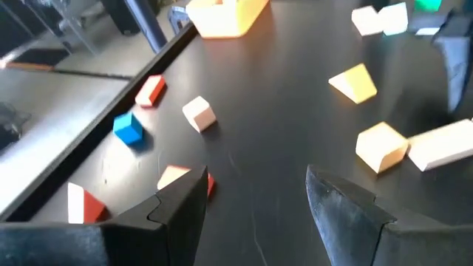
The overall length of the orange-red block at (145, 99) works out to 6.7 cm.
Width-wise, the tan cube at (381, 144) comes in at 4.2 cm.
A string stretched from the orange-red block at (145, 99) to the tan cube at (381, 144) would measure 35.4 cm.
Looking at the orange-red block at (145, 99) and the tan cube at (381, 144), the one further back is the orange-red block.
